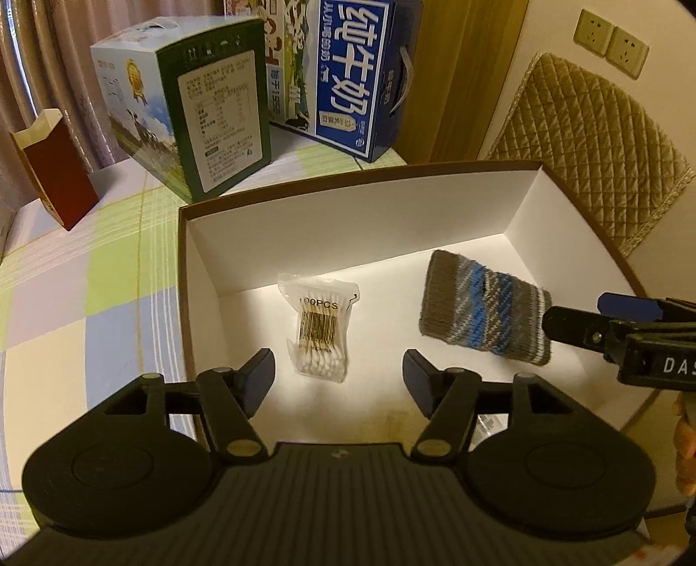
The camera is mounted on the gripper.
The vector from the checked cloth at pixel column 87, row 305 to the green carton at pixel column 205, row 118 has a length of 9.5 in.
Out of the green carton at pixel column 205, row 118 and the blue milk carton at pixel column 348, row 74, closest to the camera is the green carton.
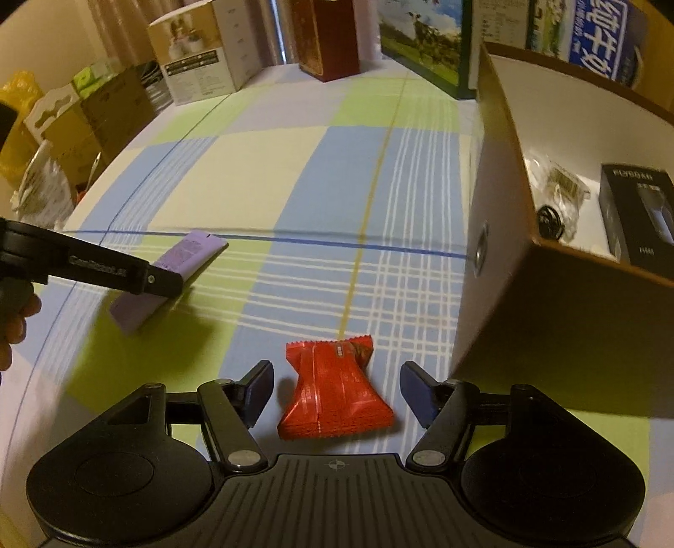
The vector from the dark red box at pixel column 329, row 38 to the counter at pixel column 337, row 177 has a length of 11.1 in.
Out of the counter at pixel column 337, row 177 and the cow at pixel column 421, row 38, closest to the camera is the counter.
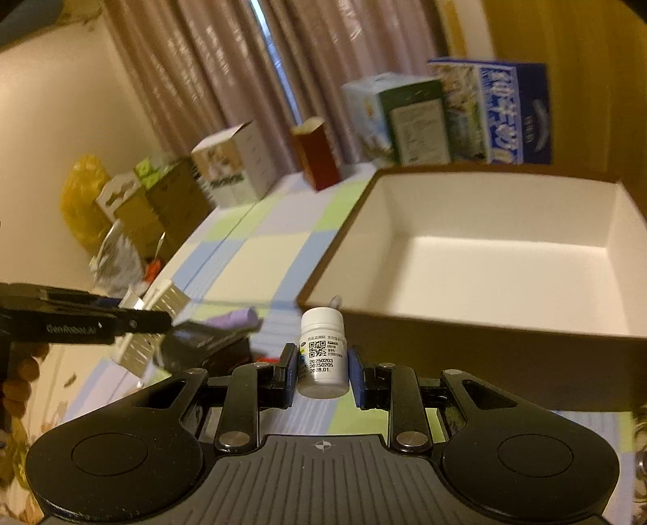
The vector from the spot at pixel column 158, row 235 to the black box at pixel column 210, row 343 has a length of 44.1 in.
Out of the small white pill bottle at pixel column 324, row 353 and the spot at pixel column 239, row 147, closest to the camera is the small white pill bottle at pixel column 324, row 353.
